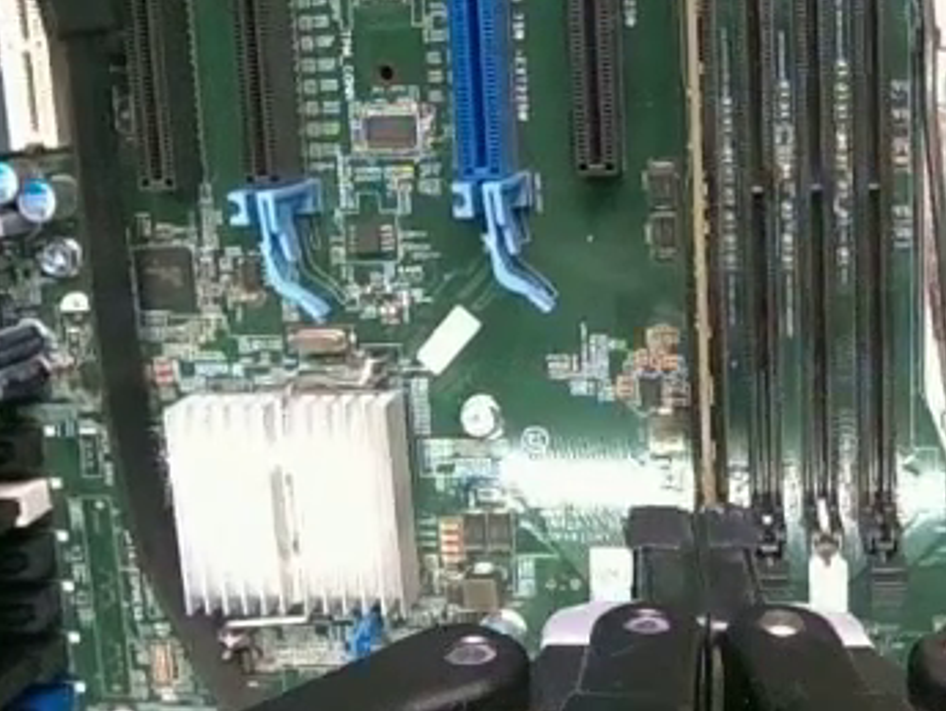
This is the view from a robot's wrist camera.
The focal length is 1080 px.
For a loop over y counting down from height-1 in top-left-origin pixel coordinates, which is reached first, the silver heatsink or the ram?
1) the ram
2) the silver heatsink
2
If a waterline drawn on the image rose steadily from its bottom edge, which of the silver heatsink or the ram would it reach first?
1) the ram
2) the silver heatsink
2
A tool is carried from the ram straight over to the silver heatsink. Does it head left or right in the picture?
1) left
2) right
1
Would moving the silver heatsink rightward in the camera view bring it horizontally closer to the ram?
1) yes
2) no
1
